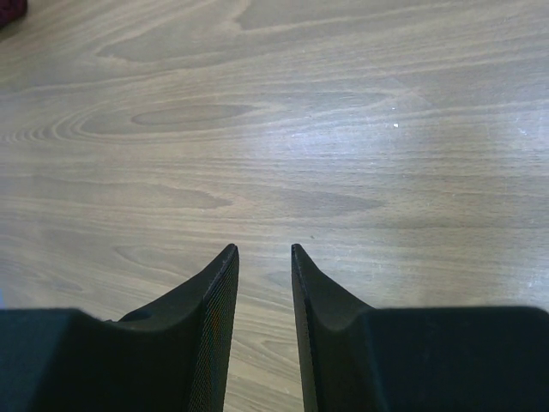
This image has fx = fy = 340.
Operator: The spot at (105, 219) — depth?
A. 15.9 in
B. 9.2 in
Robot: A.
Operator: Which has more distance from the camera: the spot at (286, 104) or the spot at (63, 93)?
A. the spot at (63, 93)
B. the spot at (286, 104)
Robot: A.
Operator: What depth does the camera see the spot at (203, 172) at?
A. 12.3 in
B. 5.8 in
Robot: A.
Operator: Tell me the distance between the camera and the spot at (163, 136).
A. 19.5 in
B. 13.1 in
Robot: B.
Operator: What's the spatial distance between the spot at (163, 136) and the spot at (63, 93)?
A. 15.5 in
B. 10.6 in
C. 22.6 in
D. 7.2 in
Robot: D.
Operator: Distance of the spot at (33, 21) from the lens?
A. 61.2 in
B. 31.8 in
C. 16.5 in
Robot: C.
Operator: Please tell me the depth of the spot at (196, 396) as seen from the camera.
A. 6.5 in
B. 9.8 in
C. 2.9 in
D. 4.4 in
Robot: C.
